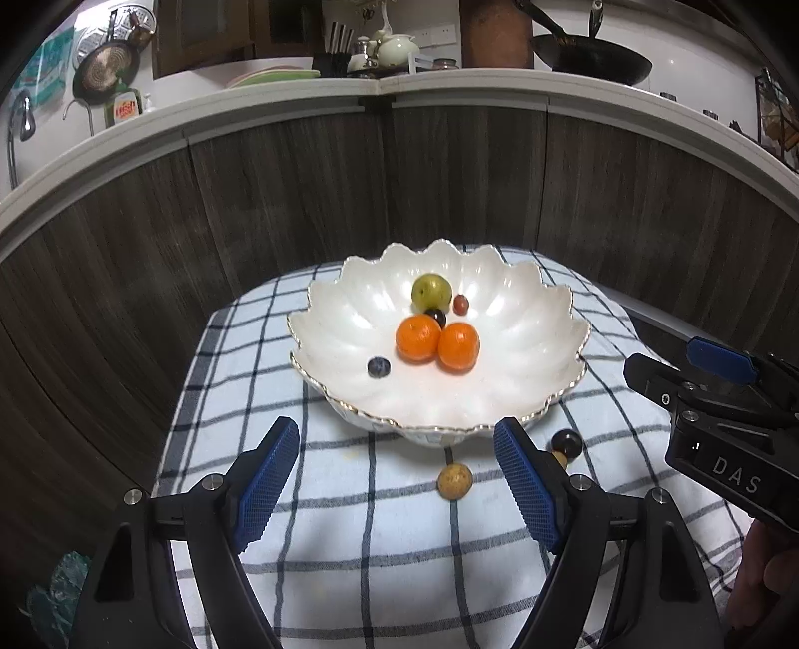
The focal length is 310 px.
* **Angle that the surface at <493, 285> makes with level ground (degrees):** 50
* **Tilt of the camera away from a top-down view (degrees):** 52
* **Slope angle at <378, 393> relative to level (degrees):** 10
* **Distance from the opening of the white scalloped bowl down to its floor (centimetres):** 6.2
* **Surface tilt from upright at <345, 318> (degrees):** 43
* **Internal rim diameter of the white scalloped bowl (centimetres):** 27.5
